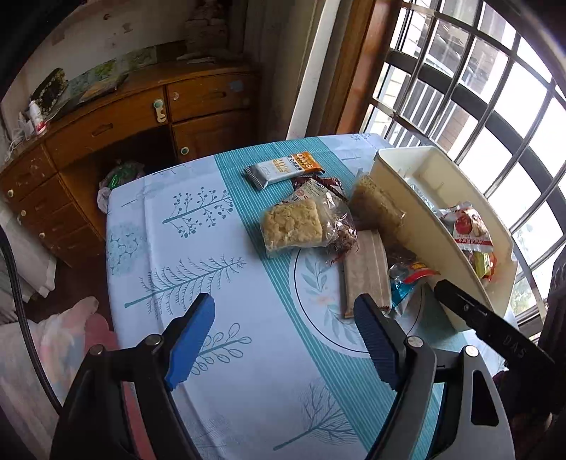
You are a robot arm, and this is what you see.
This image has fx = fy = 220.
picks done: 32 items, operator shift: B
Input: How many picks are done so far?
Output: 32 items
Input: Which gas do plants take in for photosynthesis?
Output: Carbon dioxide
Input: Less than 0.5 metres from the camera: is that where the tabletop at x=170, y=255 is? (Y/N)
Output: Y.
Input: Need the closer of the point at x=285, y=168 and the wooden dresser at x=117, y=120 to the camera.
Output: Closer: the point at x=285, y=168
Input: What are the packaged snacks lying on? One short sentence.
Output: They're on a table covered with a pale, leaf-patterned cloth.
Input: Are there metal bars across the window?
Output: Yes, there are.
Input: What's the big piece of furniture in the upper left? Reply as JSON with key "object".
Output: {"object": "wooden dresser"}
